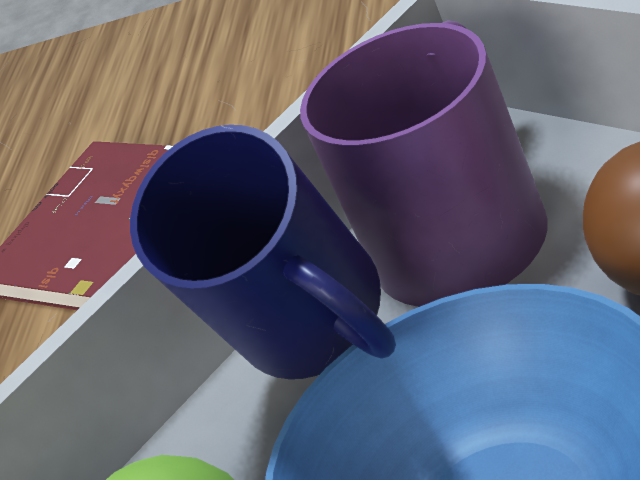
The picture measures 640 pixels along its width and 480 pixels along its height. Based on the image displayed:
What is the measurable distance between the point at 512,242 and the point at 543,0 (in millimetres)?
120

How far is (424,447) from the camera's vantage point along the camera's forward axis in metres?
0.60

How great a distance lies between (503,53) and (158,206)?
23.2 cm

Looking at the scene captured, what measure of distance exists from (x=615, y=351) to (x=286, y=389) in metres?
0.17

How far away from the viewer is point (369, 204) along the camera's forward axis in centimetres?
64.9

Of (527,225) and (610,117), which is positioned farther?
(610,117)

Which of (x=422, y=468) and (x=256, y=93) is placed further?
(x=256, y=93)

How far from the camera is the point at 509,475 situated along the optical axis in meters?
0.58

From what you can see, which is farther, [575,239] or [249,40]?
[249,40]

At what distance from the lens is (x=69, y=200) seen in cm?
85.3

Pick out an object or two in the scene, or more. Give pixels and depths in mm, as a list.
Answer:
- mug [228, 224]: 635 mm

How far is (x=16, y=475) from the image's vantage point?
0.64m

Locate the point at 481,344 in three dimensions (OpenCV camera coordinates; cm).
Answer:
(6.5, 4.2, 60.8)

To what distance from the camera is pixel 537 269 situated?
0.67 meters

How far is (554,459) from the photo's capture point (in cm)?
58.0

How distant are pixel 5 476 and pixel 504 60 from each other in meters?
0.32

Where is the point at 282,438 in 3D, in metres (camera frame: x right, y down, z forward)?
(-0.015, 0.077, 0.583)

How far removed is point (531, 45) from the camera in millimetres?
730
